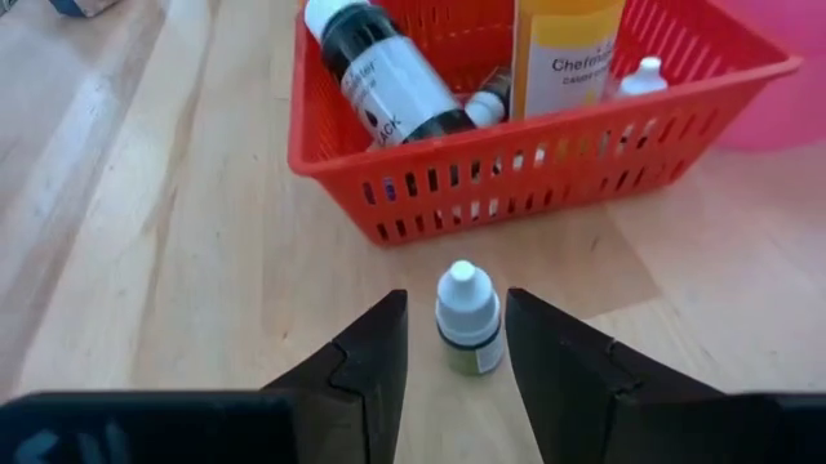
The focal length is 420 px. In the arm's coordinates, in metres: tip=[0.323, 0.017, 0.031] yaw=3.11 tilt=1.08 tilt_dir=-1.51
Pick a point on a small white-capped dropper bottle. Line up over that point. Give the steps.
Small white-capped dropper bottle: at (467, 320)
Spot straight below the gripper: (456, 306)
Error right in the image ≈ 0.002 m
Error up in the image ≈ -0.005 m
Image right, in the arm's axes = (cos(yaw), sin(yaw)) = (cos(3.11), sin(3.11)) = (-1.000, 0.032)
Image up, in the arm's axes = (-sin(yaw), cos(yaw)) = (-0.032, -1.000)
Move = error right · image right + error up · image up = 0.002 · (-1.000, 0.032) + (-0.005) · (-0.032, -1.000) = (-0.002, 0.005) m
Target = tip + move = (0.323, 0.017) + (-0.002, 0.005) = (0.321, 0.022) m
Length of the move = √((-0.002)² + 0.005²) = 0.005 m
Lined up to begin with (within 0.02 m)? 0.005 < 0.02, so yes
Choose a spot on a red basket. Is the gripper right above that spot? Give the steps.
Red basket: at (542, 142)
Spot straight below the gripper: (456, 306)
Error right in the image ≈ 0.030 m
Error up in the image ≈ 0.046 m
Image right, in the arm's axes = (cos(yaw), sin(yaw)) = (cos(3.11), sin(3.11)) = (-1.000, 0.032)
Image up, in the arm's axes = (-sin(yaw), cos(yaw)) = (-0.032, -1.000)
Move = error right · image right + error up · image up = 0.030 · (-1.000, 0.032) + 0.046 · (-0.032, -1.000) = (-0.031, -0.045) m
Target = tip + move = (0.323, 0.017) + (-0.031, -0.045) = (0.292, -0.028) m
Length of the move = √((-0.031)² + (-0.045)²) = 0.055 m
Lined up (within 0.02 m)? 0.055 ≥ 0.02, so no
